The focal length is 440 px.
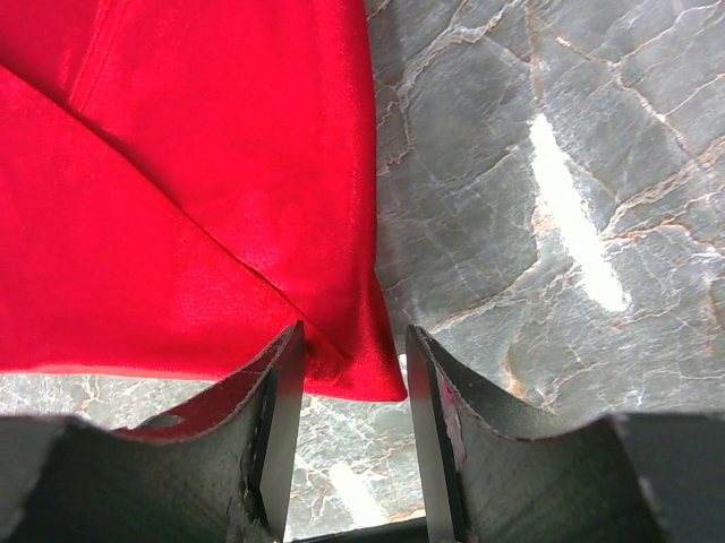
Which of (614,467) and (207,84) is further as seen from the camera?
(207,84)

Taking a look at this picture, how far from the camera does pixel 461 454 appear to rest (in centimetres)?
6.8

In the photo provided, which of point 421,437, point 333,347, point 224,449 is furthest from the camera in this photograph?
point 333,347

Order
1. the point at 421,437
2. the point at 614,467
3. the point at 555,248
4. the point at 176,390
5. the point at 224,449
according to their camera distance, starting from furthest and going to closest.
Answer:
the point at 176,390, the point at 555,248, the point at 421,437, the point at 224,449, the point at 614,467

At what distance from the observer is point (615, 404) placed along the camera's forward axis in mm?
159

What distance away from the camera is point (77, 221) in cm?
17.8

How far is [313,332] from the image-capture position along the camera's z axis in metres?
0.165

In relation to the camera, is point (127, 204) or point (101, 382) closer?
point (127, 204)

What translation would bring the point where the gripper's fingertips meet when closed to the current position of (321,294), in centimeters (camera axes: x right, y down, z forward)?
(-1.2, -1.3, 1.1)

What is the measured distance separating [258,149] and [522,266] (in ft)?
0.318

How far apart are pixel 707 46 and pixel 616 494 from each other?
0.434 feet

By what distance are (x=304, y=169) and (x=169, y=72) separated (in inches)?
2.16

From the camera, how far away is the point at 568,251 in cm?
14.3

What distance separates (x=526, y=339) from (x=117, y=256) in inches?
6.40

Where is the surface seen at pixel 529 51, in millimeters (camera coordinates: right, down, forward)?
(48, -63, 125)

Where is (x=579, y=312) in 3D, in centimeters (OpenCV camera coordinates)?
(7.4, 1.4, 14.9)

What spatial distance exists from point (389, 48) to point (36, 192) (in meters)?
0.152

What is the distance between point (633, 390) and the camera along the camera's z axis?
6.11 inches

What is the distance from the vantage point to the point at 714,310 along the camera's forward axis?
139 millimetres

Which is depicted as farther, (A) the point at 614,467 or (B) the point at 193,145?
(B) the point at 193,145

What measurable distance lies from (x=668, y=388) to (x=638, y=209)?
0.066 meters

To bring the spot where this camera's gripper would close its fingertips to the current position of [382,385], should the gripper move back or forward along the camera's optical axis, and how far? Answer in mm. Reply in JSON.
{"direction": "forward", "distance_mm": 21}

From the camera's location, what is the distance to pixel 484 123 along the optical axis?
0.442ft

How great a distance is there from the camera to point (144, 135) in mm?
156

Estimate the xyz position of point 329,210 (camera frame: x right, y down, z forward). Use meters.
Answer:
(-0.011, -0.021, 0.151)

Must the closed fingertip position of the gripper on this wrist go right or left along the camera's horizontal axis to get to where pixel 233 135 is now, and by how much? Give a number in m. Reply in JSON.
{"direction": "left", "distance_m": 0.041}

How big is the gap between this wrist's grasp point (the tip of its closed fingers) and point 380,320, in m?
0.016
